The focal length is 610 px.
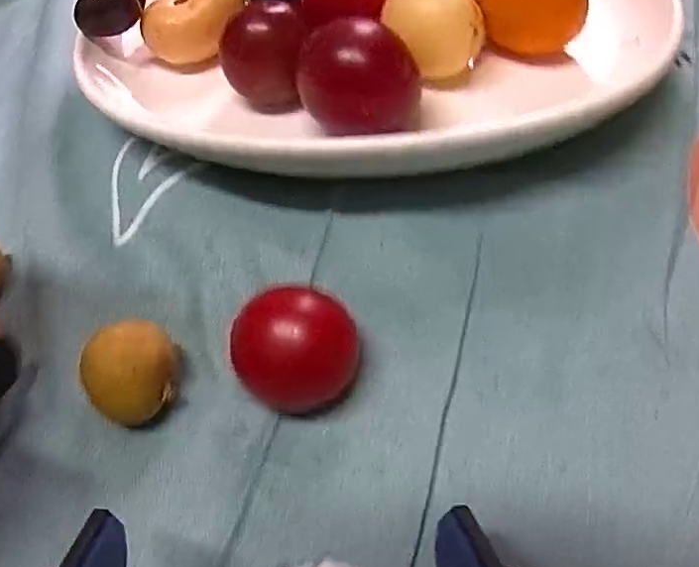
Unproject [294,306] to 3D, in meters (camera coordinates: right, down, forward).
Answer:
(-0.013, 0.005, 0.143)

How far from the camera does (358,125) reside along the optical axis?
180mm

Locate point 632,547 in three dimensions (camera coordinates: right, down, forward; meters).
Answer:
(0.068, 0.059, 0.123)

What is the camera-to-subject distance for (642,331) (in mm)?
152

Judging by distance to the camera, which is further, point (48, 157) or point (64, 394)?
point (48, 157)

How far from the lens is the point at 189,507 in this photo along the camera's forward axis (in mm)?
141

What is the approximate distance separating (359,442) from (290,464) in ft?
0.059

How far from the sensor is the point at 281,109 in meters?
0.214

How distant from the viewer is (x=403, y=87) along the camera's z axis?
176 mm

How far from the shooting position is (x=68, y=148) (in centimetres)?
22.8

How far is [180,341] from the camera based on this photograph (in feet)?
0.553

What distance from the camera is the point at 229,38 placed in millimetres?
201

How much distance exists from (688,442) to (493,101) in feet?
0.422

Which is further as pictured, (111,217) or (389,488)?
(111,217)

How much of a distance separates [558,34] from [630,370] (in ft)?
0.411

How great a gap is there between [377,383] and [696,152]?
0.141 m

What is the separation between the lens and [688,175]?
0.592 feet

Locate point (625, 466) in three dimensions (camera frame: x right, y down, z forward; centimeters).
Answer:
(6.9, 4.2, 13.4)

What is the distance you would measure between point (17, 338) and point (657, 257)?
202mm

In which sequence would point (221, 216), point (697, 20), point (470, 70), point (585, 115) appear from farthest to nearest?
1. point (697, 20)
2. point (470, 70)
3. point (221, 216)
4. point (585, 115)

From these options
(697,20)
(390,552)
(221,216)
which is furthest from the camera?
(697,20)

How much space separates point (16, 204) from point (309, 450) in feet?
0.522
